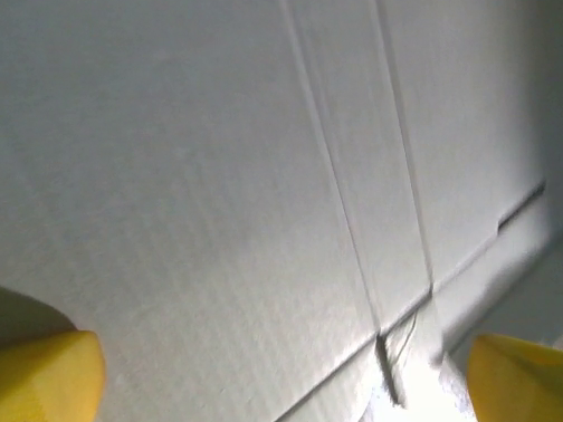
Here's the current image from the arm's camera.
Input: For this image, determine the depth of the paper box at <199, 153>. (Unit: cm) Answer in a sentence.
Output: The distance between the lens and the paper box at <199, 153> is 9.9 centimetres.
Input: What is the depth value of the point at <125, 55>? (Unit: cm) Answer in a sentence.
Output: The camera sees the point at <125, 55> at a depth of 8.5 centimetres.
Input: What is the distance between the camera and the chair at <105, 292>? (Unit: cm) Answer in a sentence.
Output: No chair in view, so I can't say.
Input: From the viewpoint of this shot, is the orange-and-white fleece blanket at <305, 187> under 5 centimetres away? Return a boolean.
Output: I can't answer that: there isn't an orange-and-white fleece blanket in the photo.
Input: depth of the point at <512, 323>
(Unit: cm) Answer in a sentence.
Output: The camera is separated from the point at <512, 323> by 21.2 centimetres.
